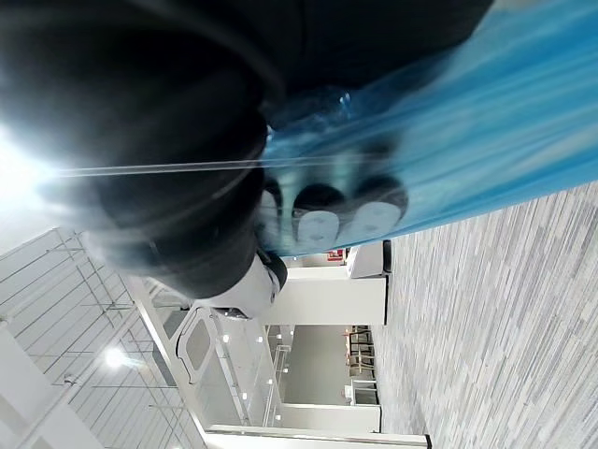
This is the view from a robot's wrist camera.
For point (462, 350) versus point (335, 28), closer to the camera is point (335, 28).
For point (59, 43) versus point (367, 138), closer to the camera is point (59, 43).
For point (113, 90) versus point (269, 206), closer to the camera is point (113, 90).
The range from the camera to point (562, 359) is 39.8 inches.
Measured point to point, point (335, 28) and point (462, 350) are 90.7 inches apart.
